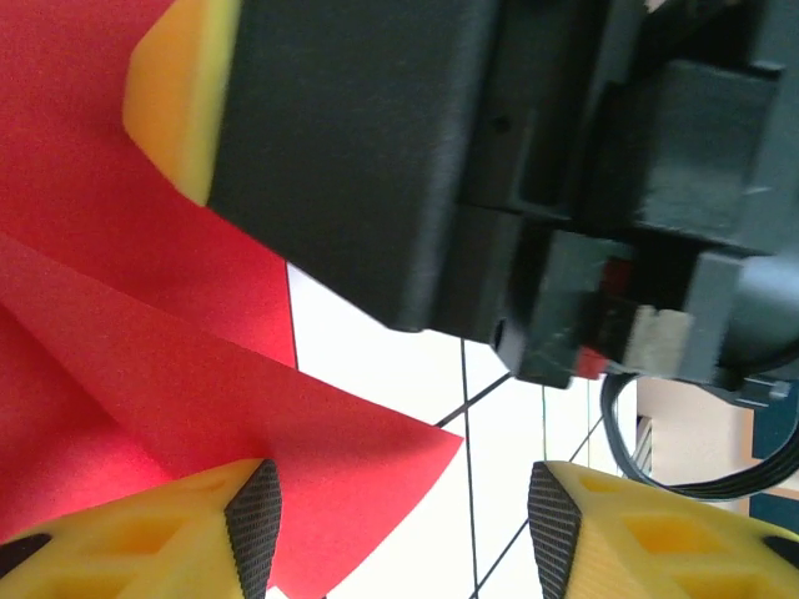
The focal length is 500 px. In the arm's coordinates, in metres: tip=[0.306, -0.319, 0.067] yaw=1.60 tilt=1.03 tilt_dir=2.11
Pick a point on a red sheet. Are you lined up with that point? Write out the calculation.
Red sheet: pixel (104, 367)
Spot straight below the gripper: (350, 467)
Gap right in the picture: about -0.033 m
Gap up in the picture: about 0.022 m
Picture right, in the arm's axes = (cos(yaw), sin(yaw)) = (cos(1.60), sin(1.60)) = (-0.029, 1.000)
Picture up, in the arm's axes = (-sin(yaw), cos(yaw)) = (-1.000, -0.029)
Move = gap right * picture right + gap up * picture up = -0.033 * (-0.029, 1.000) + 0.022 * (-1.000, -0.029) = (-0.021, -0.034) m
Goal = tip + move = (0.306, -0.319) + (-0.021, -0.034) = (0.285, -0.353) m
Length of the move = sqrt((-0.021)^2 + (-0.034)^2) = 0.040 m
Lined up (within 0.02 m)? 0.040 >= 0.02, so no
